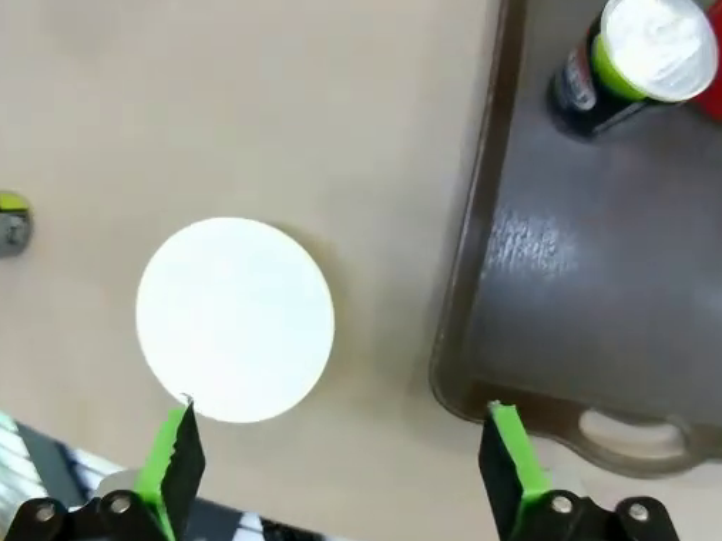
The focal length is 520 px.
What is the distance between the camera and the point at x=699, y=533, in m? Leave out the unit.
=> 0.271
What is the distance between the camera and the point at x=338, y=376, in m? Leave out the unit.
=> 0.284
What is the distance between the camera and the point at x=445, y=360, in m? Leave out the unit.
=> 0.276
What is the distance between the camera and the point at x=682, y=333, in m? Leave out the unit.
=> 0.266
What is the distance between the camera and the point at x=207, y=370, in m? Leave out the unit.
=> 0.243
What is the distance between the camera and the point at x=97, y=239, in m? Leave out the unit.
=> 0.311
